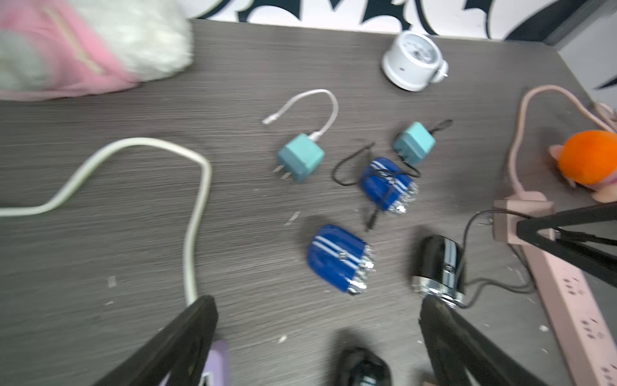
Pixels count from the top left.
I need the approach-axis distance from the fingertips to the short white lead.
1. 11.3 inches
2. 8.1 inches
1. 11.3 inches
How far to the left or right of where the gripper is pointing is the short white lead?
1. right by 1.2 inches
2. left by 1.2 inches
1. right by 1.2 inches
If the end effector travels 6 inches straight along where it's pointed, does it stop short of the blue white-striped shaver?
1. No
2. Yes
1. No
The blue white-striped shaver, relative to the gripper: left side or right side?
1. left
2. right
2. right
